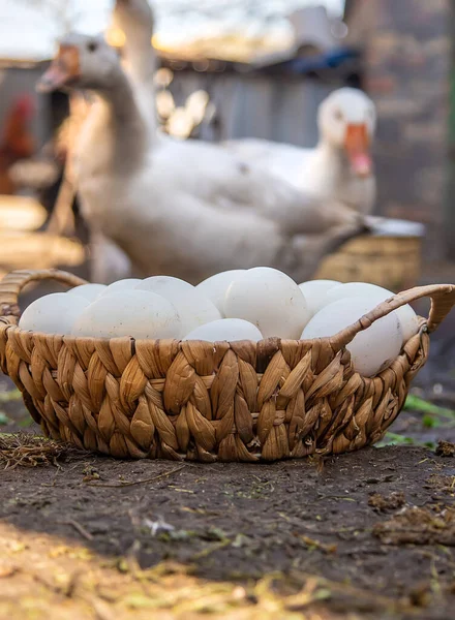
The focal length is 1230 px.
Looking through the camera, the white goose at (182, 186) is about 2.45 metres away.
